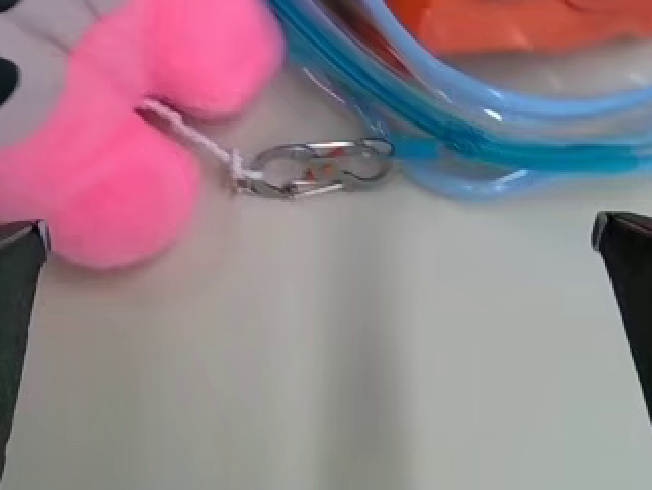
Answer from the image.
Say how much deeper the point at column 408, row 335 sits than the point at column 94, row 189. about 38 millimeters
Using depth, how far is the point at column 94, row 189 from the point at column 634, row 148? about 119 millimeters
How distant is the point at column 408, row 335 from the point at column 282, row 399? about 34 millimeters
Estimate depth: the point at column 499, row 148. about 178 millimeters
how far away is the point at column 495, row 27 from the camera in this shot about 181 millimeters
